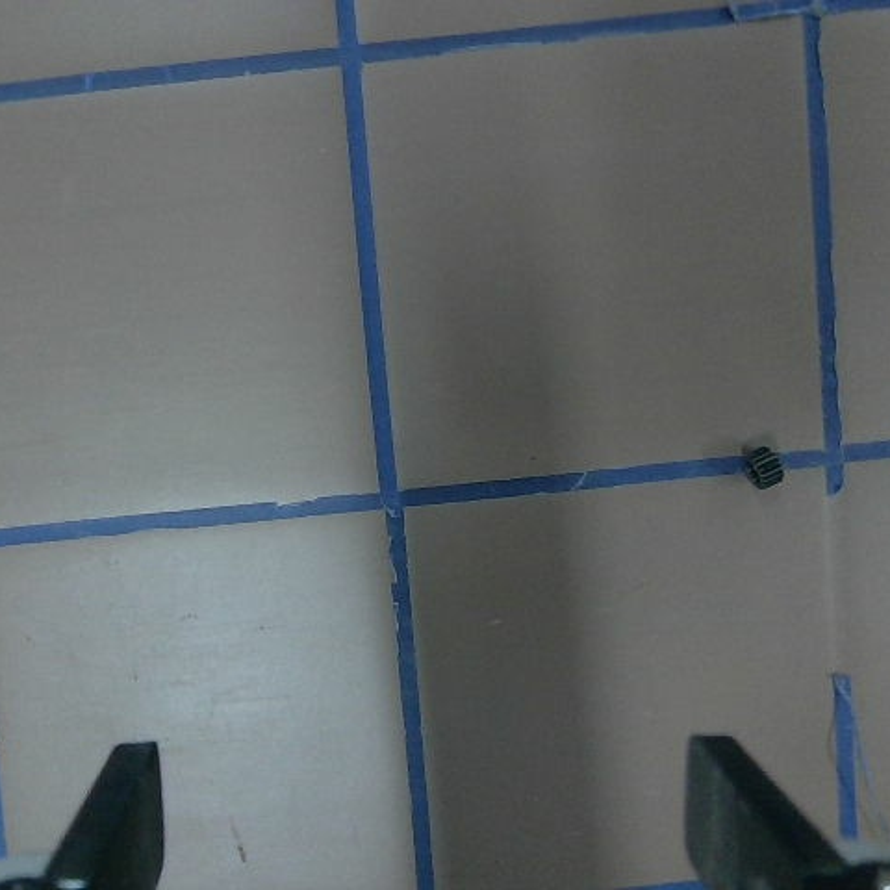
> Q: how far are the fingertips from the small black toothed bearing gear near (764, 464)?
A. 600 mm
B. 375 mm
B
